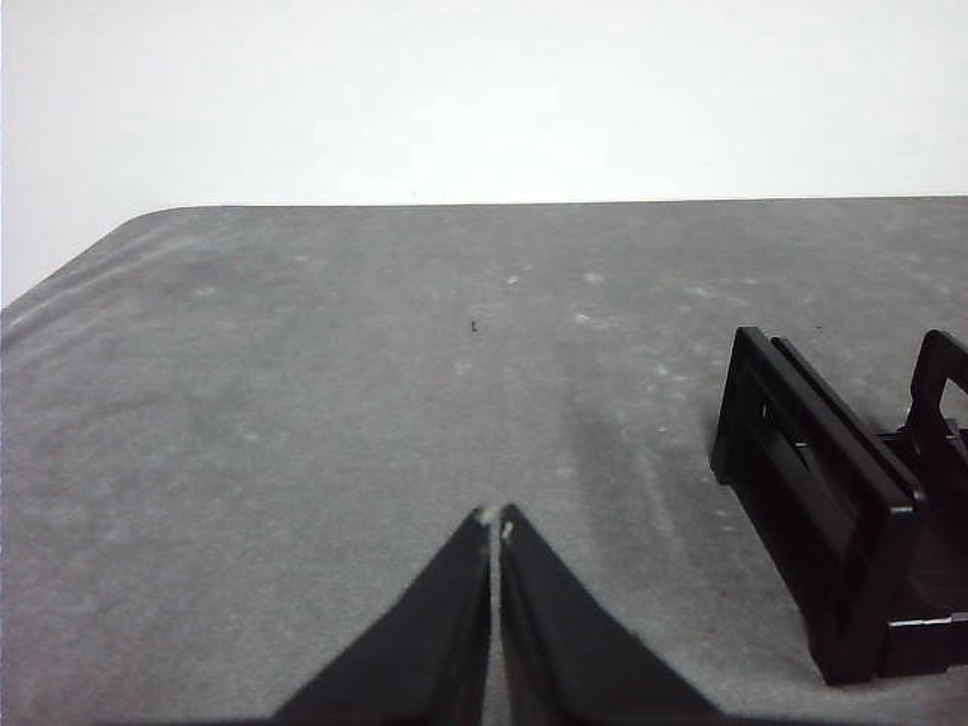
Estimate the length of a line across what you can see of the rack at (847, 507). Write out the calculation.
Real size ≈ 10.0 cm
Edges: (838, 395), (838, 685)
Apparent size = 685 - 395 = 290 px
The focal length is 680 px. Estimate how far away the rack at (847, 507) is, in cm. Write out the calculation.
Distance from the camera = focal length * real size / apparent size = 680 * 10.0 / 290 = 23.4 cm
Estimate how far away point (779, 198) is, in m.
0.723
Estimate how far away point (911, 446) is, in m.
0.325
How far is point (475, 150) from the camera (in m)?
0.696
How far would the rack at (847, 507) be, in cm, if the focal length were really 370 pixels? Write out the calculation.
Distance from the camera = focal length * real size / apparent size = 370 * 10.0 / 290 = 12.8 cm
